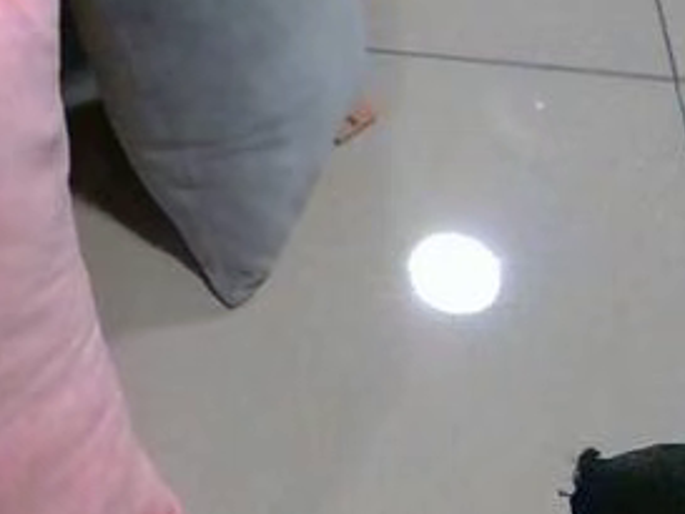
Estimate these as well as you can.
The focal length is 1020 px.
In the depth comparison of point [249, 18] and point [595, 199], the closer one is point [249, 18].
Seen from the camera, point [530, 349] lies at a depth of 81 centimeters.
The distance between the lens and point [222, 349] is 73 centimeters.
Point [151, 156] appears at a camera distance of 66 centimeters.
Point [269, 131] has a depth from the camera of 68 centimeters.
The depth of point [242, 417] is 71 centimeters.
